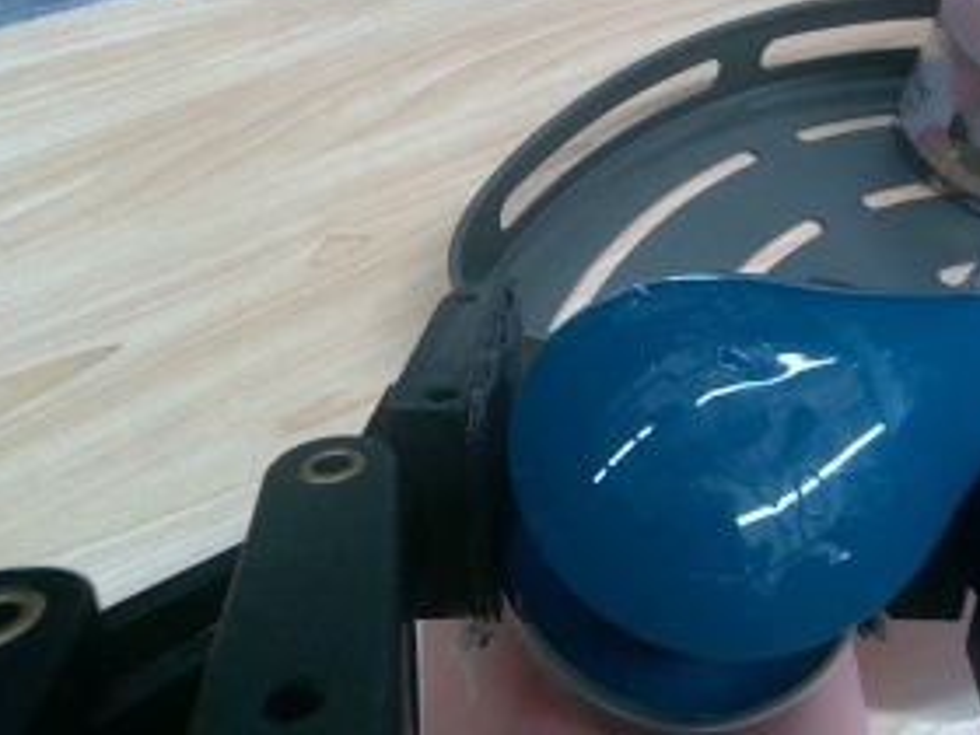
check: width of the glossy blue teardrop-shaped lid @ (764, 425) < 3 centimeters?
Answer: No.
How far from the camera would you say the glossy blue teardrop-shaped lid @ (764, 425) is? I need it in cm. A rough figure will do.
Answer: Roughly 7 centimeters.
